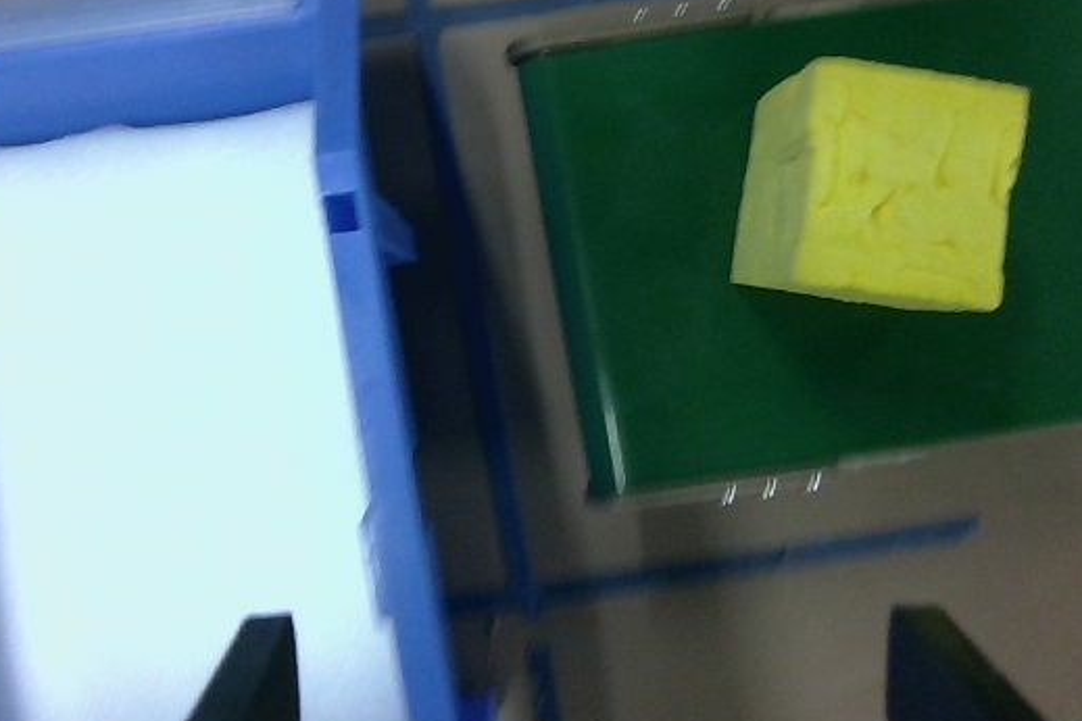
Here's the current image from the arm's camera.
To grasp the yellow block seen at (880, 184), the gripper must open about 3.0 inches.
